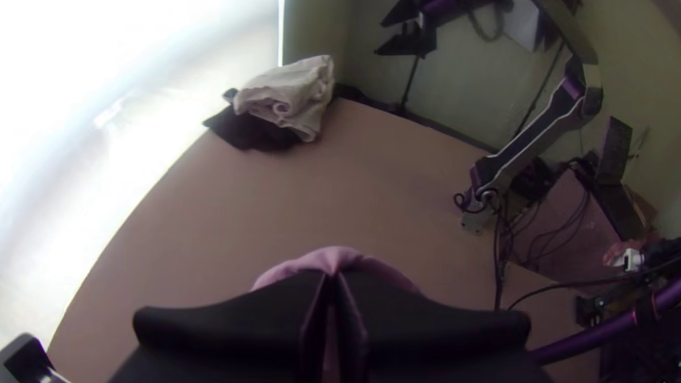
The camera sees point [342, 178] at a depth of 0.603 metres.
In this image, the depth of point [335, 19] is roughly 1.472 metres.
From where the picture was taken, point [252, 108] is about 0.613 metres away.
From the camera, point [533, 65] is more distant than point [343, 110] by 0.647 metres.
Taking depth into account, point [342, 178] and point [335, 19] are 1.340 metres apart.
